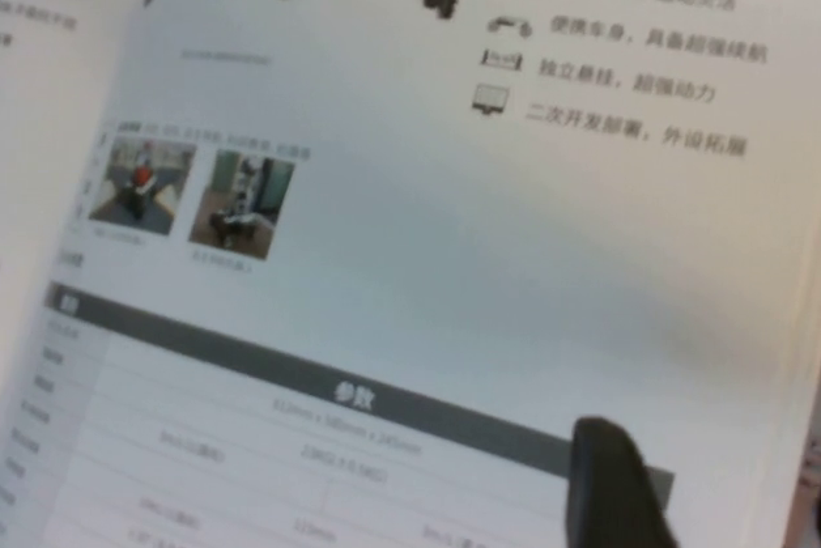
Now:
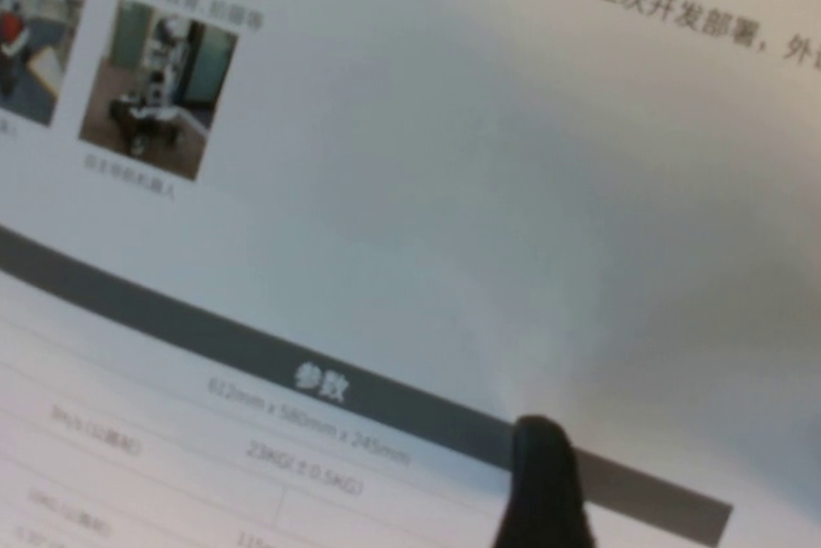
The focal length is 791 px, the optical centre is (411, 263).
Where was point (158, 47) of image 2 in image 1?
[243, 177]
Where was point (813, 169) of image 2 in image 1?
[691, 214]
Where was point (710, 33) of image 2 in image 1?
[608, 131]
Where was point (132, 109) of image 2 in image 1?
[225, 218]
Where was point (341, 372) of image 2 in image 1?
[369, 386]
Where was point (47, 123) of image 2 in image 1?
[167, 233]
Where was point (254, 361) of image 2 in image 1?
[303, 387]
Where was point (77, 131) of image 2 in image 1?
[187, 236]
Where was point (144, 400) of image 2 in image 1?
[224, 425]
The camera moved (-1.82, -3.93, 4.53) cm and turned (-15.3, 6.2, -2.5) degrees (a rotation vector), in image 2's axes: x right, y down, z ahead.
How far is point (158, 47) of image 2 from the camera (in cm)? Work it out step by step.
Match in image 1: (243, 177)
Lens distortion: small
Without the rotation = (243, 177) rotated by (15.3, -6.2, 2.5) degrees = (144, -65)
Parallax in y = -65 - 47 = -112 px
Pixels from centre = -65 - 263 = -328 px
Depth = (focal length * move down - pixels from centre * move ahead) / parallax = (791 * (-3.93) - (-328) * 4.53) / (-112) = (-3108.63 - (-1485.84)) / (-112) = -1622.79 / (-112) = 14.5 cm
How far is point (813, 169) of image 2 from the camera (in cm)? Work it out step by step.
Match in image 1: (691, 214)
Lens distortion: small
Without the rotation = (691, 214) rotated by (15.3, -6.2, 2.5) degrees = (616, 9)
Parallax in x = 616 - 813 = -197 px
Pixels from centre = 616 - 411 = 205 px
Depth = (focal length * move right - pixels from centre * move ahead) / parallax = (791 * (-1.82) - 205 * 4.53) / (-197) = (-1439.62 - 928.65) / (-197) = -2368.27 / (-197) = 12.0 cm
